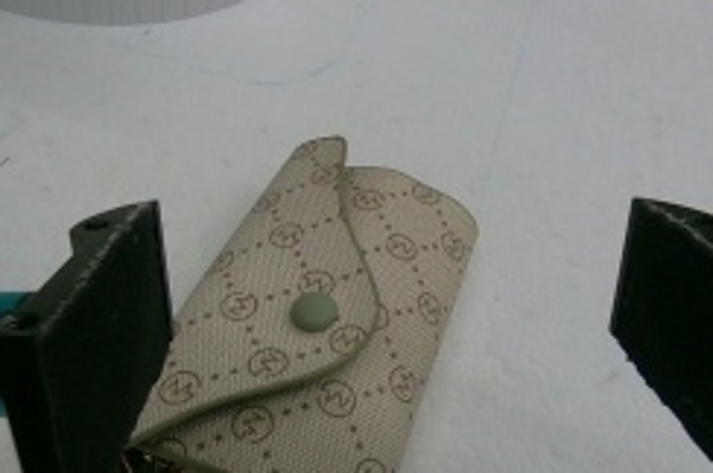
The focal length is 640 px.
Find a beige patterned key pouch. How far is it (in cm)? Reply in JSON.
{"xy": [261, 456], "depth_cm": 12.6}
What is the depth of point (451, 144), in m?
0.238
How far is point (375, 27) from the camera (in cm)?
28.3
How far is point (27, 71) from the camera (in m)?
0.231
